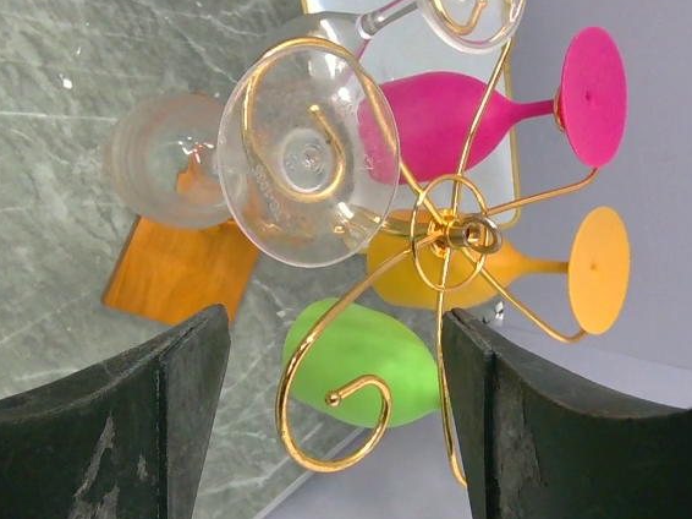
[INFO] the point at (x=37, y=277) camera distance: 40.4 centimeters
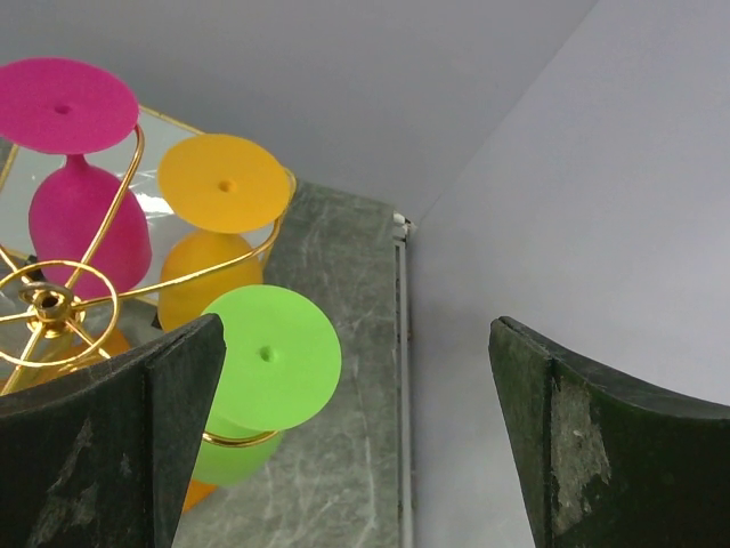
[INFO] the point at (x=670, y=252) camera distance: 33.0 centimeters
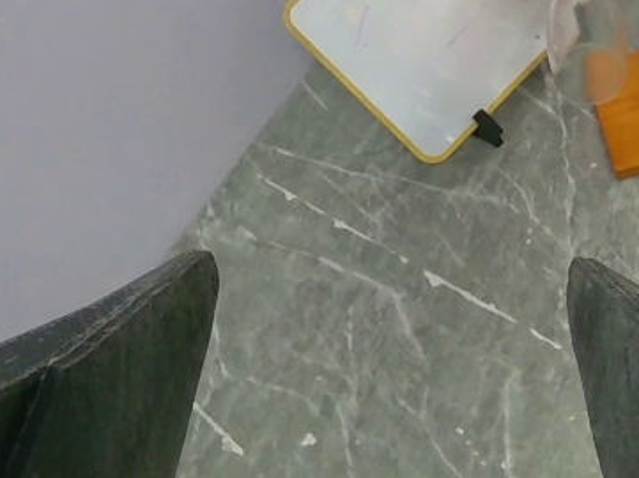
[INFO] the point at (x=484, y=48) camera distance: 65.0 centimeters
